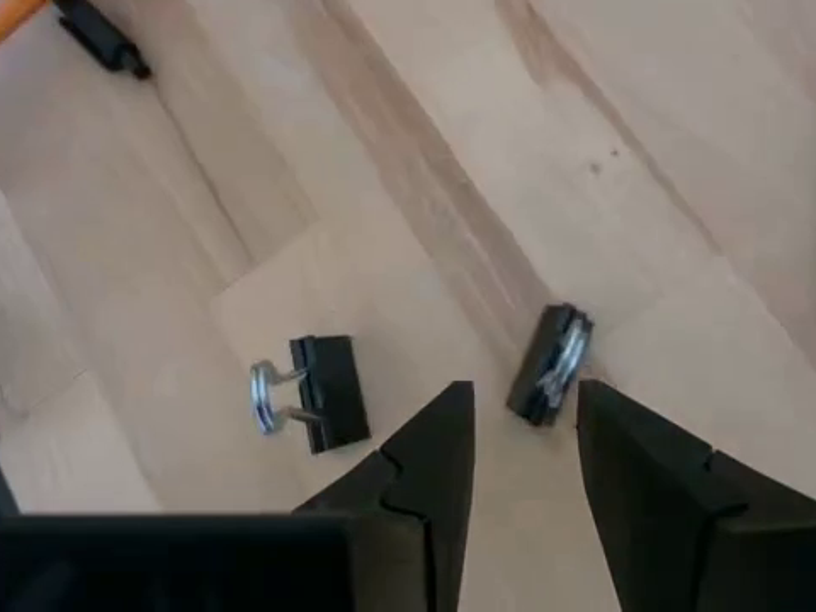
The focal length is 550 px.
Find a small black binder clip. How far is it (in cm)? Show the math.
Position in the image: (548, 368)
Edges: (526, 419), (575, 309)
Apparent size = sqrt((575 - 526)^2 + (419 - 309)^2) = 120 px
Physical size: about 3.4 cm
Distance = focal length * physical size / apparent size = 550 * 3.4 / 120 = 15.6 cm
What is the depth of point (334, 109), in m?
0.18
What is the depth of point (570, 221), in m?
0.17
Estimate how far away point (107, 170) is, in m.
0.19
